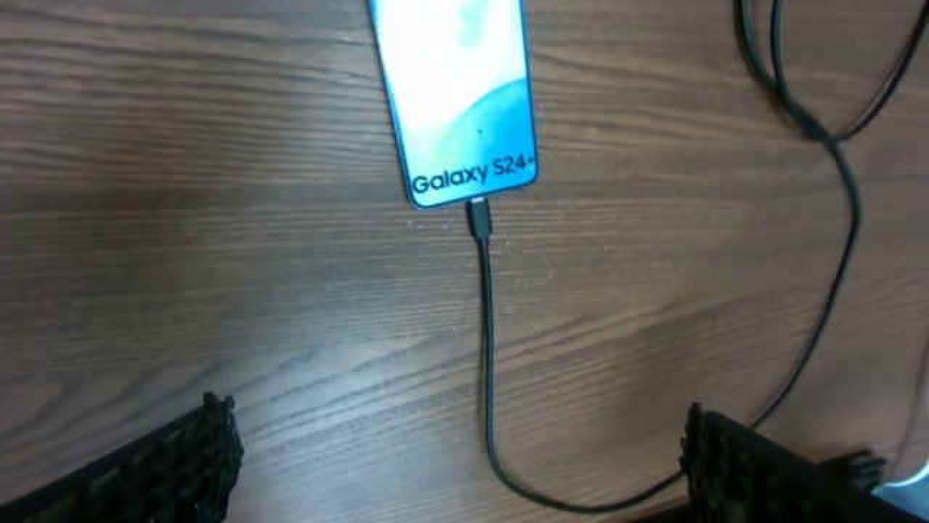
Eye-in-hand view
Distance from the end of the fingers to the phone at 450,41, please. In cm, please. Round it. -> Something like 19 centimetres.
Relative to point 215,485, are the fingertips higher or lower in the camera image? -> The fingertips are higher in the camera image.
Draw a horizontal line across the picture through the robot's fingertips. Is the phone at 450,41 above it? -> Yes.
